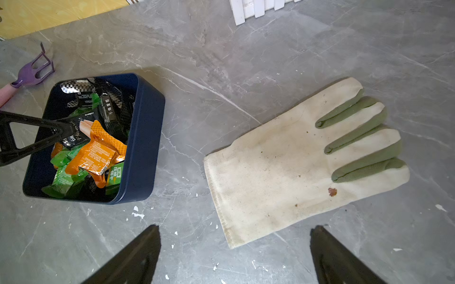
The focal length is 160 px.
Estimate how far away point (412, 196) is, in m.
0.193
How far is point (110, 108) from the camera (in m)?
0.247
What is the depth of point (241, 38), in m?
0.297
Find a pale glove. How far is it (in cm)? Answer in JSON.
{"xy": [295, 159], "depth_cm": 22.2}
